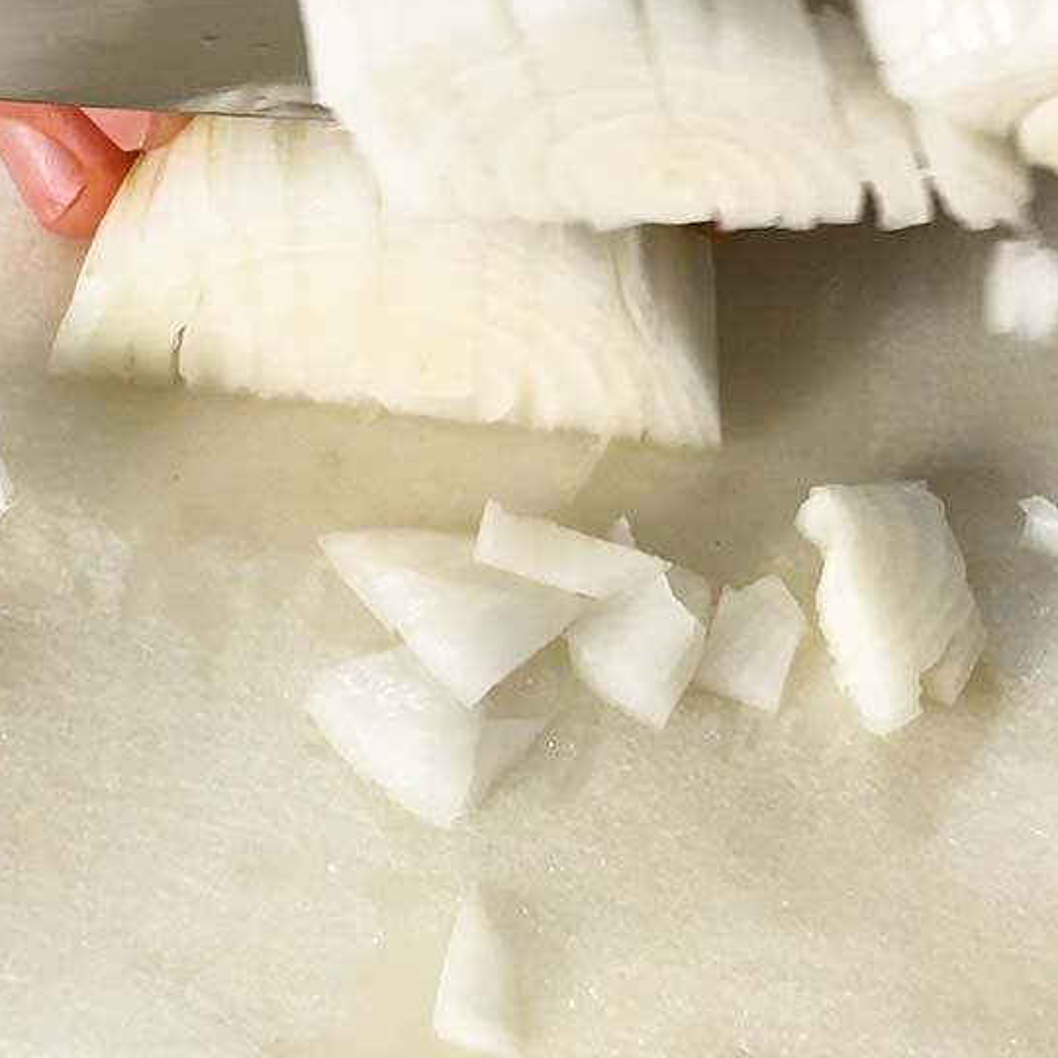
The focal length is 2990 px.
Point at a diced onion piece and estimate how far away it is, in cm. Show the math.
Position in the image: (388, 296)
Opposite edges: (96, 245), (712, 353)
Span in the image = √((712 - 96)² + (353 - 245)²) = 625 px
Actual span ≈ 6.4 cm
Depth = focal length × actual span / span in the image = 2990 × 6.4 / 625 = 30.6 cm
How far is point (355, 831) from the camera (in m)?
0.286
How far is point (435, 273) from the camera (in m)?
0.301
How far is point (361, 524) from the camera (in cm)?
30.4
